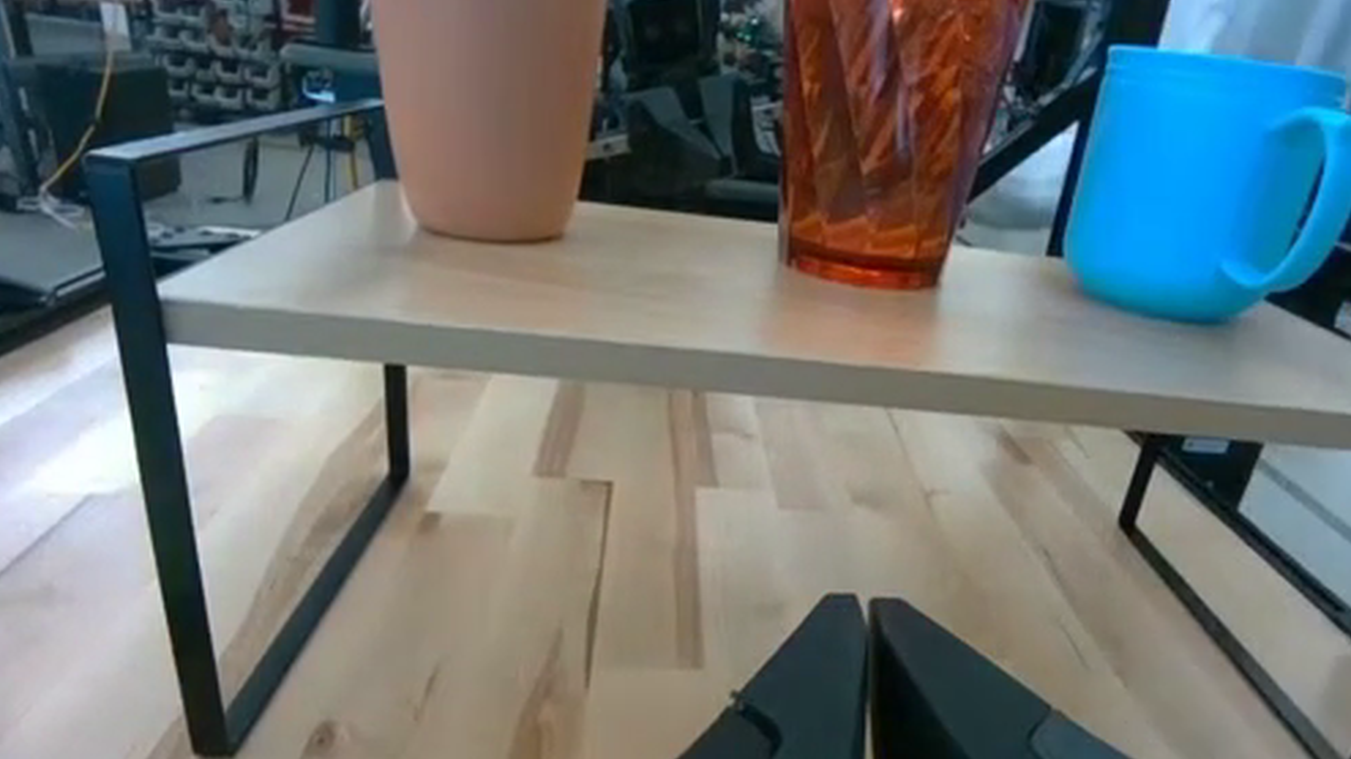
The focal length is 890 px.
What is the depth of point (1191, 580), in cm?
47.3
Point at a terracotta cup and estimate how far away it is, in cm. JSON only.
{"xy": [489, 42], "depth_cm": 28.3}
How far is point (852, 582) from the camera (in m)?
0.429
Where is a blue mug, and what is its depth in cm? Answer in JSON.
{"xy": [1224, 137], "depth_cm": 31.0}
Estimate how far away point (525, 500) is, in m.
0.454
